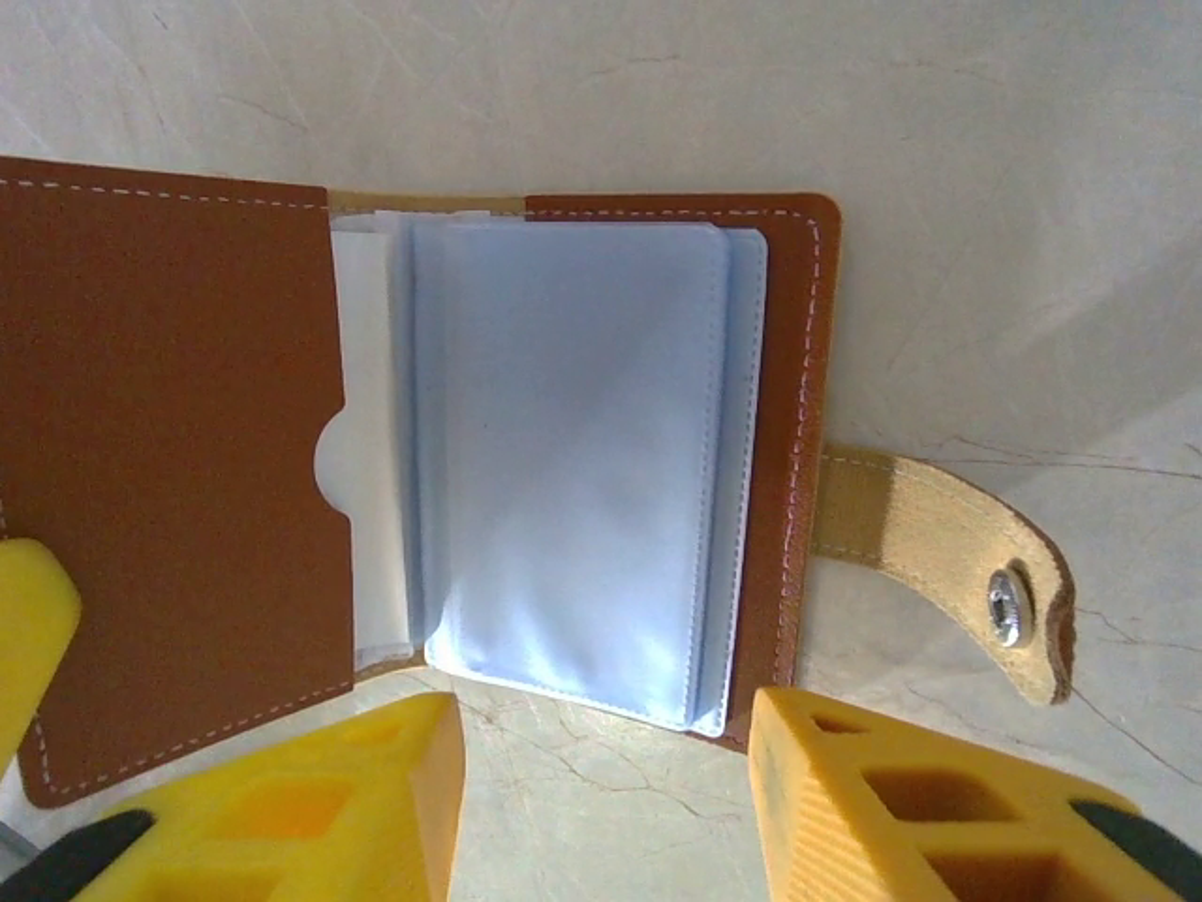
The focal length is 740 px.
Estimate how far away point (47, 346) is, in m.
0.110
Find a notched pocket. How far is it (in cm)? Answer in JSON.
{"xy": [190, 435], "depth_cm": 12.8}
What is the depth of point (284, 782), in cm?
7.1
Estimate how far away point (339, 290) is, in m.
0.144
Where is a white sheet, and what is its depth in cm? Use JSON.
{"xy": [370, 508], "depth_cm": 15.7}
